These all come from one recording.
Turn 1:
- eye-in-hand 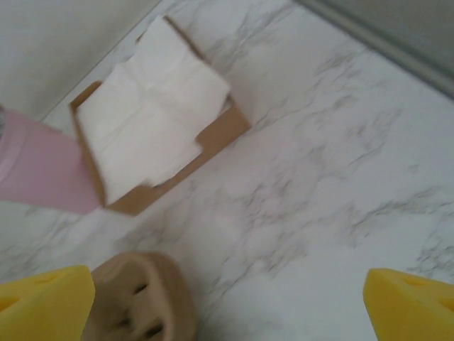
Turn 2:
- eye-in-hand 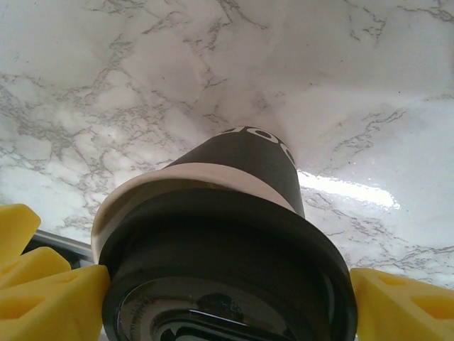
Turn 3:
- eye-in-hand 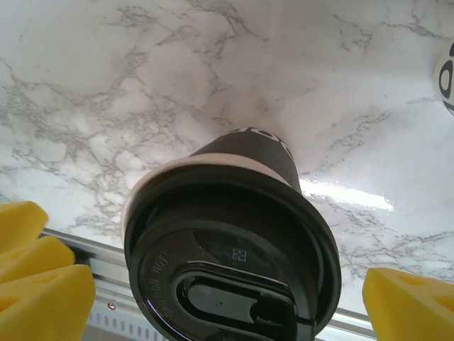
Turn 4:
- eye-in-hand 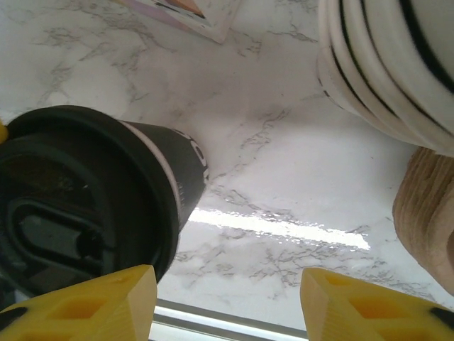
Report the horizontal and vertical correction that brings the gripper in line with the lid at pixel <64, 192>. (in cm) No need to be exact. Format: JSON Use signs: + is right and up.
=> {"right_cm": -6, "up_cm": 2}
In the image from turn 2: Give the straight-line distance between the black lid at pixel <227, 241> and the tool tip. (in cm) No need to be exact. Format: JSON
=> {"estimate_cm": 3}
